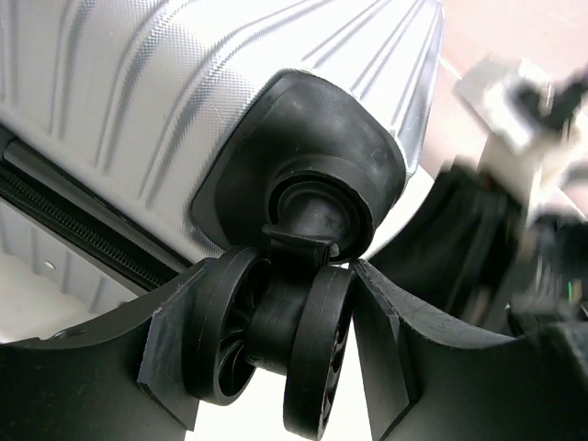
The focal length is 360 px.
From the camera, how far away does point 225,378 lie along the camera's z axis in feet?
0.351

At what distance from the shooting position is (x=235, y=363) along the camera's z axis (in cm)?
11.0

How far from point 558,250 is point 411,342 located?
0.179 m

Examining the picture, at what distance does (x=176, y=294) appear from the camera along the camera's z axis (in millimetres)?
101

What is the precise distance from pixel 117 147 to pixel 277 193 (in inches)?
3.21

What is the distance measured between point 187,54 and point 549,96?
6.38 inches

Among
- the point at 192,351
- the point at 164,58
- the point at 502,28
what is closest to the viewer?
the point at 192,351

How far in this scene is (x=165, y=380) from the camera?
3.48 inches

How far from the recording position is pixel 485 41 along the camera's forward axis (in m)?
0.591

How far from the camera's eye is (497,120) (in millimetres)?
175

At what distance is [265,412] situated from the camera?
29.6cm

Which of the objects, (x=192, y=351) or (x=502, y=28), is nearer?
(x=192, y=351)

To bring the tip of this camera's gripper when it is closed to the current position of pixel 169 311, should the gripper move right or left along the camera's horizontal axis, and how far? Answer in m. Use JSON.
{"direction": "left", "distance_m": 0.027}

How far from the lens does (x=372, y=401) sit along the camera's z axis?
0.104 meters

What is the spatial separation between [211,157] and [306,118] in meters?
0.044

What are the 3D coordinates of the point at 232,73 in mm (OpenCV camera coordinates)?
(-25, -61, 143)

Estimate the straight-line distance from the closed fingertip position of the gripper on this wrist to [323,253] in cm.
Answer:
3.1

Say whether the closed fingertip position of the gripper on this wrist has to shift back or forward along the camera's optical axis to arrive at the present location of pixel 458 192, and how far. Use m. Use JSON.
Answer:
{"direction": "forward", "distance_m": 0.052}

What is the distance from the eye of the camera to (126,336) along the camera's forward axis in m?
0.070

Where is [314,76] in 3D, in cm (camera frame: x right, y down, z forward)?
(0.8, -6.3, 15.2)

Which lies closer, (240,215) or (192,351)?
(192,351)

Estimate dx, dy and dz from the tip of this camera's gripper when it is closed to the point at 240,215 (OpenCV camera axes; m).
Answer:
(-0.020, -0.021, 0.017)

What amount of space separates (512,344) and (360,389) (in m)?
0.353

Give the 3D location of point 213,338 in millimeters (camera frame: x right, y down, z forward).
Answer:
(-23, 31, 98)

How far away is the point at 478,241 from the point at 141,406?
0.176 metres

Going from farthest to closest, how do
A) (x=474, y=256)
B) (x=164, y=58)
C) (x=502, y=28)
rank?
(x=502, y=28)
(x=474, y=256)
(x=164, y=58)
